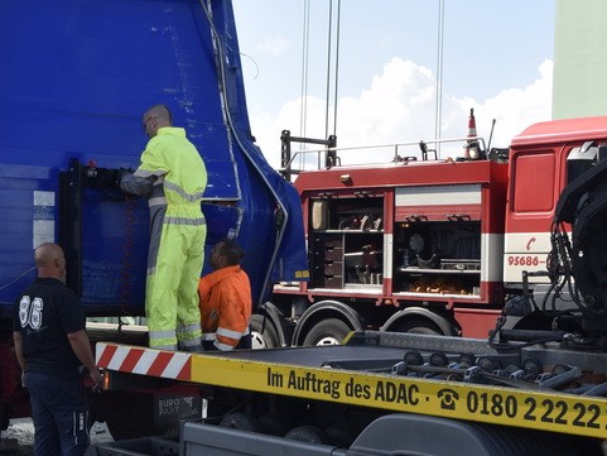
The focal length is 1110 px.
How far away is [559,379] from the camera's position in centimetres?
489

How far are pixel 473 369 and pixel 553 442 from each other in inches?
20.2

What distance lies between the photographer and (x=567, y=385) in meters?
5.05

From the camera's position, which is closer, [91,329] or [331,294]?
[91,329]

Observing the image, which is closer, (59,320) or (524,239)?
(59,320)

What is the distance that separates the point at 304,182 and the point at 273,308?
157 centimetres

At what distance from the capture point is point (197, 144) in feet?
26.8

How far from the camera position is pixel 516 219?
10562 mm

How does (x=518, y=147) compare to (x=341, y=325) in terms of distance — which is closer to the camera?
(x=518, y=147)

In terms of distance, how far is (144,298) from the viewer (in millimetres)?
7990

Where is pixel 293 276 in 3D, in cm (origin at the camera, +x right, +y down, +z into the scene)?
(-8, 37, 844)

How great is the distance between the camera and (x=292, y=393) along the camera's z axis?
552cm

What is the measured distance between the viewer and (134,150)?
806cm

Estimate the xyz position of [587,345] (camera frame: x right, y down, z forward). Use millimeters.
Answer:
(1534, 634, 5958)

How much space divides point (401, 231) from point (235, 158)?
13.5ft

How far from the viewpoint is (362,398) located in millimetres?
5118

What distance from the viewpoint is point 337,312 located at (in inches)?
497

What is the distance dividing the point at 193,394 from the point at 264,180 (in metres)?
1.92

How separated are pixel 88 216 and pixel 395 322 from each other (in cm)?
491

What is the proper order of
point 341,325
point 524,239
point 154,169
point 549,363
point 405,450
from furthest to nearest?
point 341,325, point 524,239, point 154,169, point 549,363, point 405,450

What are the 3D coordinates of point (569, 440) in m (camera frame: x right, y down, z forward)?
(1.15, 0.91, 4.75)

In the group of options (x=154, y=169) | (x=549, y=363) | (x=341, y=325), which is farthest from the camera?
(x=341, y=325)

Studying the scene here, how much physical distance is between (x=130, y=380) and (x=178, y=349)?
0.56m
